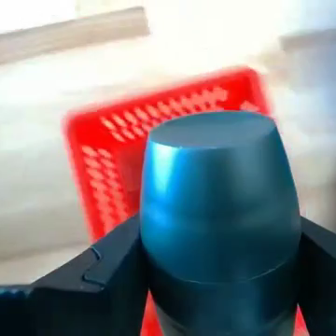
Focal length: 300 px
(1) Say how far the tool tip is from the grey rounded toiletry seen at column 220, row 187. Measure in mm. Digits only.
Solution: 47
